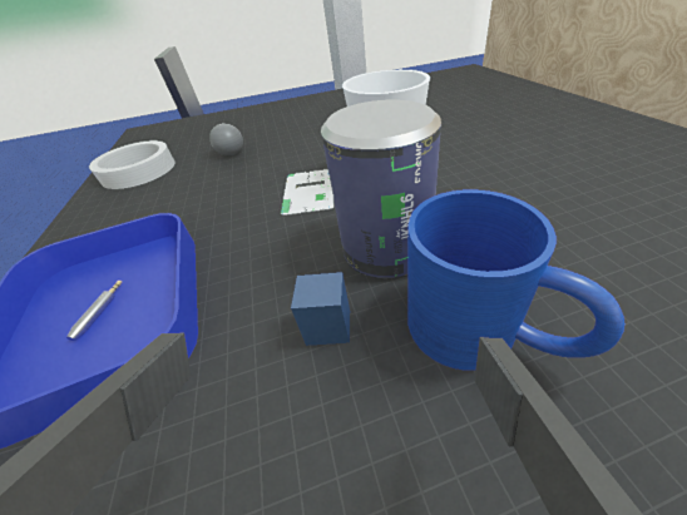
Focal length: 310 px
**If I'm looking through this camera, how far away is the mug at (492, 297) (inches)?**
5.1 inches

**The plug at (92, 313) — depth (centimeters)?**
23.8 centimeters

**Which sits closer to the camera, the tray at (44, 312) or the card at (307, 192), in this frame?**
the tray

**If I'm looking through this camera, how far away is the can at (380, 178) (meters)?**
0.172 meters

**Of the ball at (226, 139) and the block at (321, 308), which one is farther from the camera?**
the ball

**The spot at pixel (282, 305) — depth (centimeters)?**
23.1 centimeters

